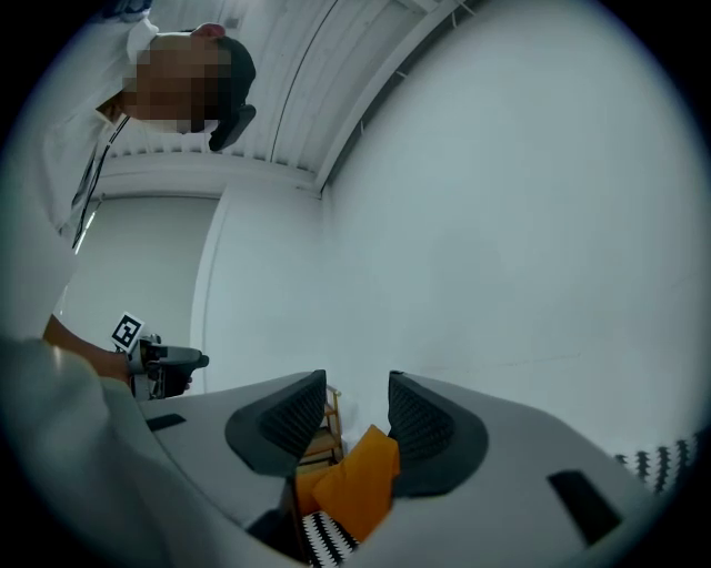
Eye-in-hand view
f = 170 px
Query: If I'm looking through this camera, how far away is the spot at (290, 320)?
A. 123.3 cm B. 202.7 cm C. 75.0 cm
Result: A
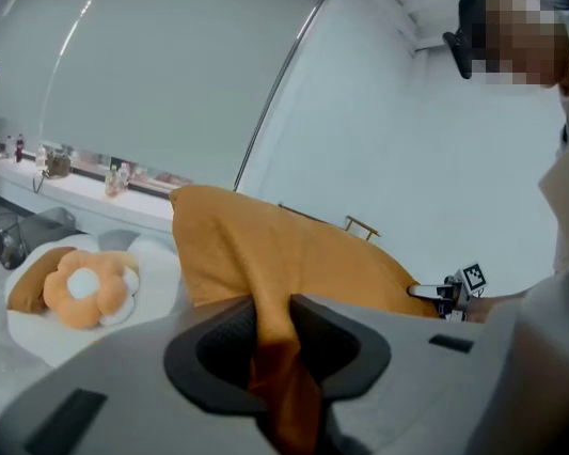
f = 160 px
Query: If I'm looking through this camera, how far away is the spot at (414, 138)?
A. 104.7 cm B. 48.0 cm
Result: A
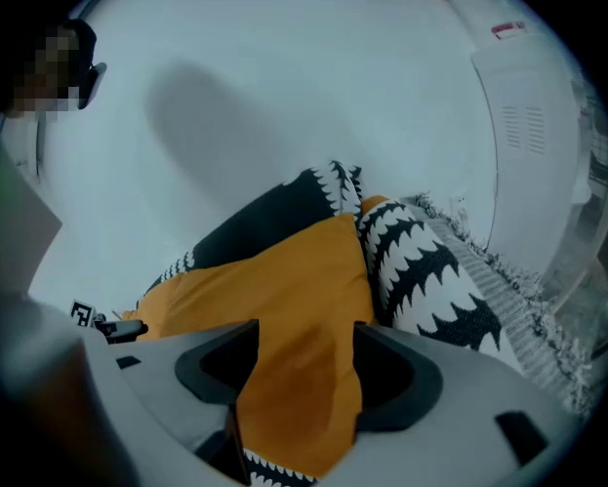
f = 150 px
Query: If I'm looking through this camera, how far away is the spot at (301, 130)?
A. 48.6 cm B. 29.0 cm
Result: B
